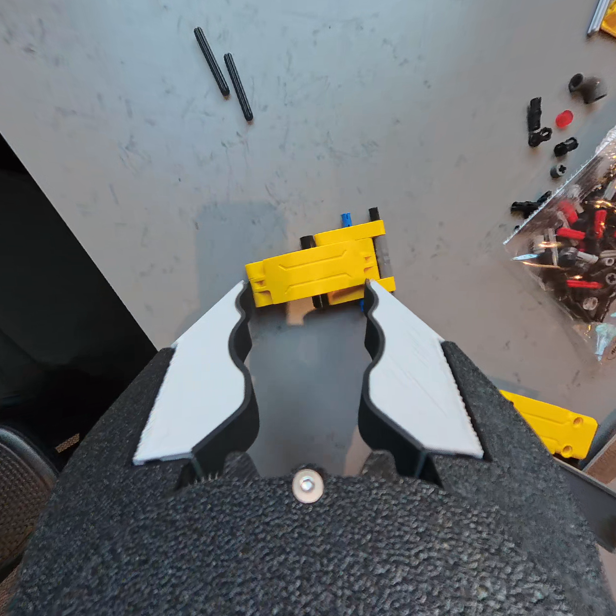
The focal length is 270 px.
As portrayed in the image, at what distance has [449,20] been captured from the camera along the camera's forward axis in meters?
0.152

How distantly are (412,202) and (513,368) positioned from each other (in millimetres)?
122

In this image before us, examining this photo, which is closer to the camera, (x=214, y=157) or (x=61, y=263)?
(x=214, y=157)

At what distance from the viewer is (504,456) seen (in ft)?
0.197

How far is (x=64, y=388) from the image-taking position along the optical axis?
0.784 feet

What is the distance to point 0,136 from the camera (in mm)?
284

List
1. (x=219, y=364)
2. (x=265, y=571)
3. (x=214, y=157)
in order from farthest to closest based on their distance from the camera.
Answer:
(x=214, y=157) → (x=219, y=364) → (x=265, y=571)

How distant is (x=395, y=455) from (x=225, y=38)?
0.661 feet

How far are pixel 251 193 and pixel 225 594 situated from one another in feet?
0.504

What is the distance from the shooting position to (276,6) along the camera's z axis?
14.4 cm

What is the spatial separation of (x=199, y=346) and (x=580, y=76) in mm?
245

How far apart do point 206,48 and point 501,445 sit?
0.202m

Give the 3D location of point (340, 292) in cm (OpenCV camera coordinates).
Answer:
(1.8, -0.8, 15.0)

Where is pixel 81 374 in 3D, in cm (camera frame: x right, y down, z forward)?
(-19.5, 5.7, 23.7)

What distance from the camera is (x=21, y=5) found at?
13.4 centimetres

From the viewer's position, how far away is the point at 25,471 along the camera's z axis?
15.2 centimetres

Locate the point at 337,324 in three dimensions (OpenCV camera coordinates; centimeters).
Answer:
(1.7, 1.0, 16.1)

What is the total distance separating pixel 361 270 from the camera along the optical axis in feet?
0.481

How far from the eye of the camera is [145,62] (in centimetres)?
14.1

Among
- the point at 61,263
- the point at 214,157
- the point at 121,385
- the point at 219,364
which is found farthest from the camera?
the point at 121,385

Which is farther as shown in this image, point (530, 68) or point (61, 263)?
point (61, 263)

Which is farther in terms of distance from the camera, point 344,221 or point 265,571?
point 344,221

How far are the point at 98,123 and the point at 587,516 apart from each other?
0.974 feet
